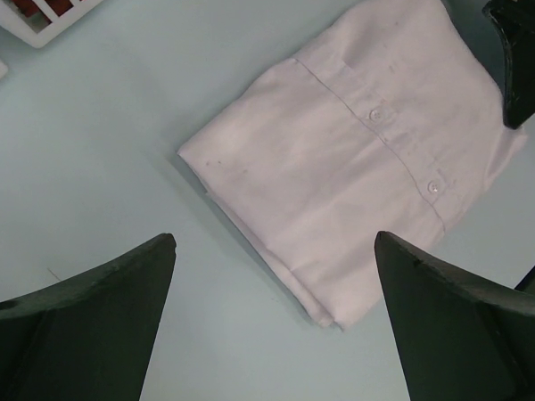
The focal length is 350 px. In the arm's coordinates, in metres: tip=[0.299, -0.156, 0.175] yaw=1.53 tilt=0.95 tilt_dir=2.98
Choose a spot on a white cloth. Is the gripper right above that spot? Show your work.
White cloth: pixel (374, 132)
Going straight down, the gripper lands at: (247, 230)
Error right in the image ≈ 0.110 m
Error up in the image ≈ 0.085 m
Image right, in the arm's axes = (cos(yaw), sin(yaw)) = (cos(1.53), sin(1.53)) = (0.041, 0.999)
Image up, in the arm's axes = (-sin(yaw), cos(yaw)) = (-0.999, 0.041)
Move = error right × image right + error up × image up = 0.110 × (0.041, 0.999) + 0.085 × (-0.999, 0.041) = (-0.080, 0.113) m
Goal = tip + move = (0.299, -0.156) + (-0.080, 0.113) = (0.219, -0.043) m
Length of the move = √((-0.080)² + 0.113²) = 0.138 m
Lined up (within 0.02 m)? 0.138 ≥ 0.02, so no
